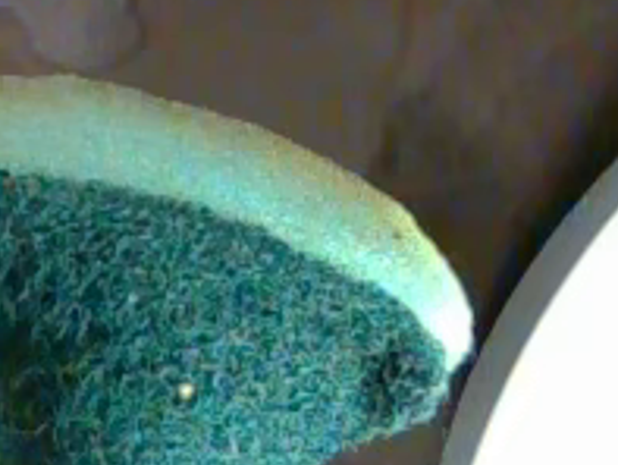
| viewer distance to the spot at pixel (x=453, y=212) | 6.7 inches |
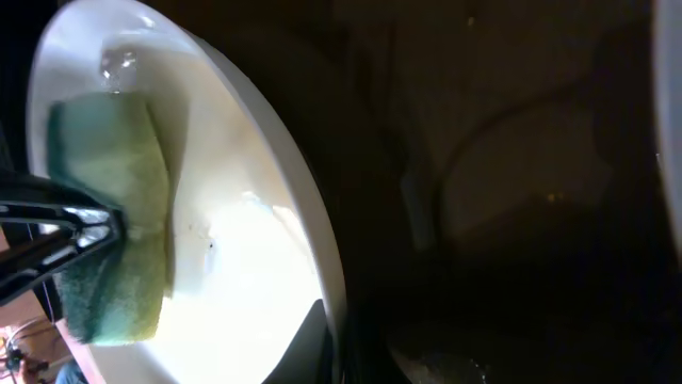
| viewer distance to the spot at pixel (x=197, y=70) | 4.7 inches |
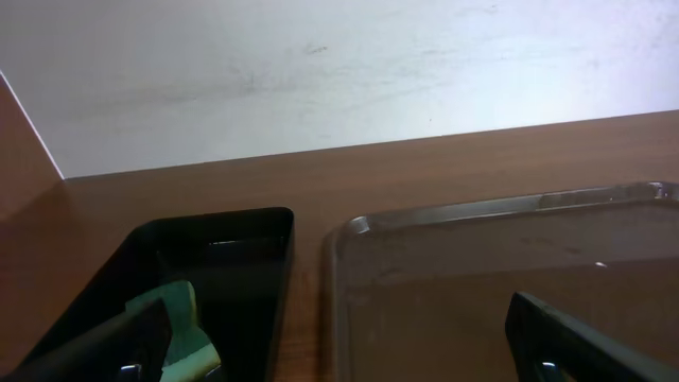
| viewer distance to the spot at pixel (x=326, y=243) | 15.4 inches |
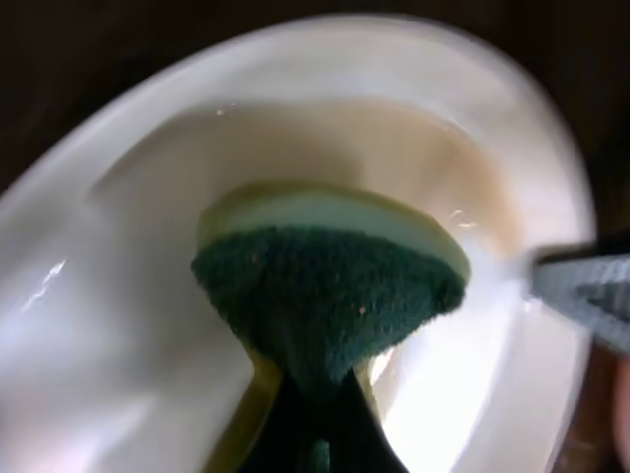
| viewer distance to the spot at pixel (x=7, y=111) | 3.3 inches |
